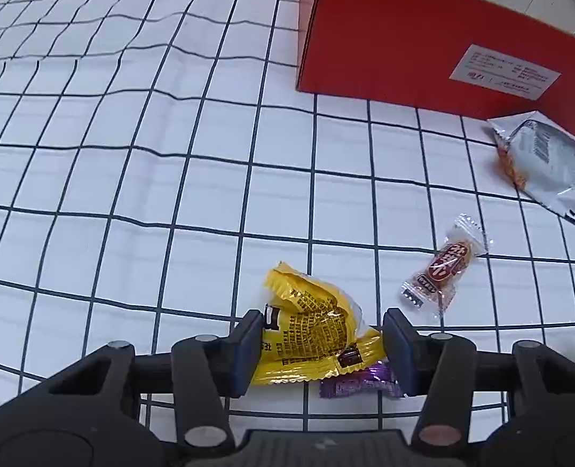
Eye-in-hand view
Query: Is the yellow packet near column 314, row 329 less than 0.29m out from the lens? Reply YES or NO.
Result: YES
Query: Is the point at column 328, row 153 less than 0.49m out from the lens? Reply YES or NO.
Result: YES
Query: Is the point at column 305, row 421 less than 0.1m out from the lens? Reply YES or NO.
Result: NO
Query: Is the point at column 391, row 331 less than 0.2m out from the lens? Reply YES or NO.
Result: YES
Query: Is the point at column 155, row 431 less than 0.3m out from the lens? Reply YES or NO.
Result: YES
Query: Is the point at column 91, row 247 less than 0.1m out from the lens? Reply YES or NO.
Result: NO
Query: How far is the yellow packet near column 314, row 329 to the point at column 391, row 331? Give it in m. Tell me briefly.
Result: Best guess: 0.028m.
